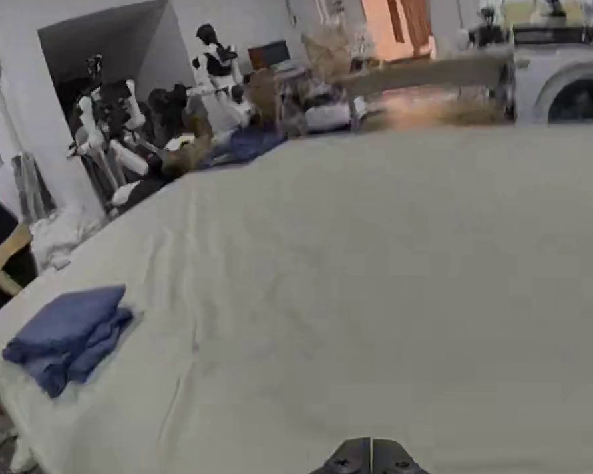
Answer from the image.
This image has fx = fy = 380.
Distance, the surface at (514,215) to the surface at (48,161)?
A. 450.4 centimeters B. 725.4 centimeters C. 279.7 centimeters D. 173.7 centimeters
A
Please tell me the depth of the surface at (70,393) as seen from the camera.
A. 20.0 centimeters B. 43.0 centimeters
B
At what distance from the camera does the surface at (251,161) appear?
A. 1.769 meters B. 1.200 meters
B
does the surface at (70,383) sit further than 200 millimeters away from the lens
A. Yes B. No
A
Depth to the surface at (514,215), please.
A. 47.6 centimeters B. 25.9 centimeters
A
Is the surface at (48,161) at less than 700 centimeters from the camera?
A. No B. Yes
B
